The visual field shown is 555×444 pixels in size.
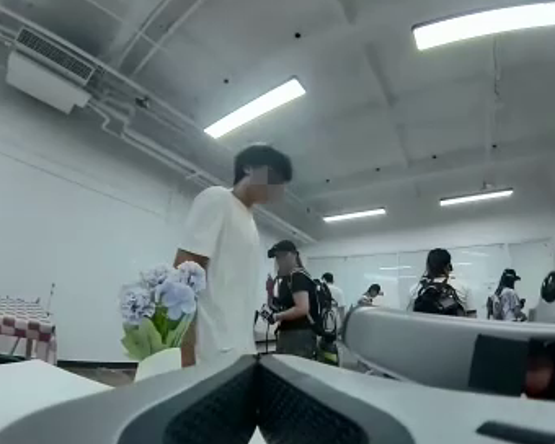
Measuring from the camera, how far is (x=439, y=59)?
223.9cm

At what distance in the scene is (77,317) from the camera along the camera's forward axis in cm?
213.4

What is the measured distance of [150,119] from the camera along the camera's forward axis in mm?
3083

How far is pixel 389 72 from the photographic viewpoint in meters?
2.54

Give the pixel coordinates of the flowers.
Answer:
(157, 301)

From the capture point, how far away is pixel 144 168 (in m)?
3.09

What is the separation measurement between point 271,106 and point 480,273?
453.4 cm

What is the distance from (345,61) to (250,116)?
129.9 cm

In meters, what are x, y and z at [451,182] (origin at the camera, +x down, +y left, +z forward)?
(-0.816, -3.401, 4.328)

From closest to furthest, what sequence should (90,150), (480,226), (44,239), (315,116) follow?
(44,239) → (90,150) → (315,116) → (480,226)

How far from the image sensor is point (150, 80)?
269.2 cm

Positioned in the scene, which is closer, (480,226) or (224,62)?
(224,62)

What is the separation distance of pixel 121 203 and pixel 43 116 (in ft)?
4.65

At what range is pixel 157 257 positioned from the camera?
309.5 centimetres

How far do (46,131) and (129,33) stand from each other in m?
1.44

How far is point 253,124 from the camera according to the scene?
11.758 ft

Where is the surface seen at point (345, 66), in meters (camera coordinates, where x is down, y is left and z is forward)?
(-1.770, -0.783, 2.538)

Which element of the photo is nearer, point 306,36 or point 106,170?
point 306,36
